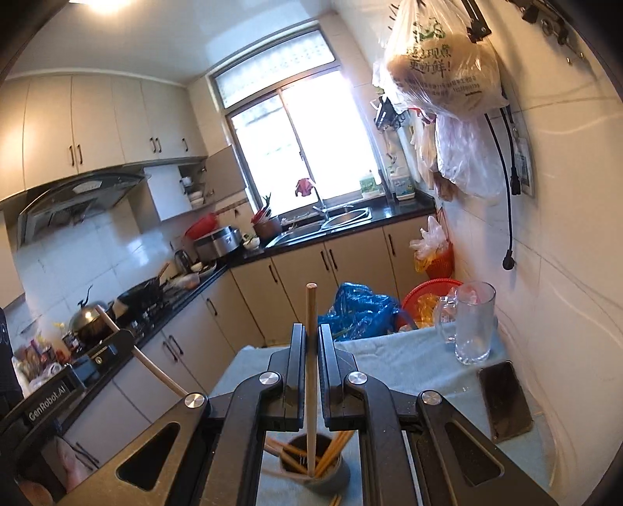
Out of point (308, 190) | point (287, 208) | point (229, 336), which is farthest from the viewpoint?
point (287, 208)

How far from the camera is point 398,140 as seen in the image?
141.1 centimetres

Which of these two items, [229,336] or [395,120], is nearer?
[395,120]

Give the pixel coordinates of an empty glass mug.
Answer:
(473, 323)

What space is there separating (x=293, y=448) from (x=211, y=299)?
1.318 m

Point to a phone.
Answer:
(504, 401)

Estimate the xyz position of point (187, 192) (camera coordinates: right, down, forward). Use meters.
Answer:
(-1.038, -0.667, 1.811)

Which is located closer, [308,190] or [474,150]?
[474,150]

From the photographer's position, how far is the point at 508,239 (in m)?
0.462

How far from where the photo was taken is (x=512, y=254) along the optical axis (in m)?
0.445

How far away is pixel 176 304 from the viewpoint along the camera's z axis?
1.188m

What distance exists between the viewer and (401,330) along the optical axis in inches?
29.06

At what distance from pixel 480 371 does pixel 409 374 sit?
14.9cm

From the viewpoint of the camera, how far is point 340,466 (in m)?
0.223

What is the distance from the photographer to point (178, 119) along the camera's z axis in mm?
1529

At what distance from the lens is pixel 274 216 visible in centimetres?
191.4

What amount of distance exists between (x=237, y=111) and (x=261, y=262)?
145.9 centimetres

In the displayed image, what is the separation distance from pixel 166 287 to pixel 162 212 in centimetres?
53.5

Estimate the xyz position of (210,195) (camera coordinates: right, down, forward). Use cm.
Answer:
(-90.6, -68.9, 204.3)
